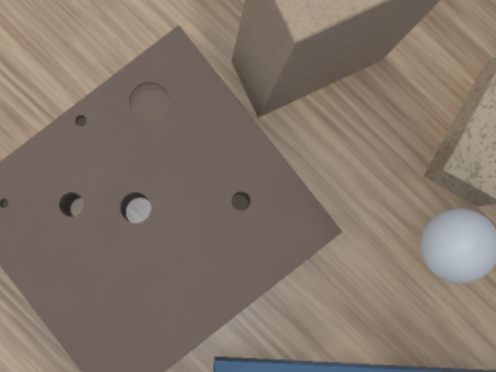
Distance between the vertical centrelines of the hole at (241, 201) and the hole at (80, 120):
9.9 centimeters
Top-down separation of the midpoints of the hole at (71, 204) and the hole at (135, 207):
3.5 centimeters
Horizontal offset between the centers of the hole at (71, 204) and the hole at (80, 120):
4.7 centimeters
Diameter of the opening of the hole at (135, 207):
1.7 centimeters
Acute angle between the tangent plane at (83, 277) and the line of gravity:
90 degrees
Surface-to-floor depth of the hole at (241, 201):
2.0 centimeters
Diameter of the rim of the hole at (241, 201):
1.1 centimeters
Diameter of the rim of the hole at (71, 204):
1.4 centimeters
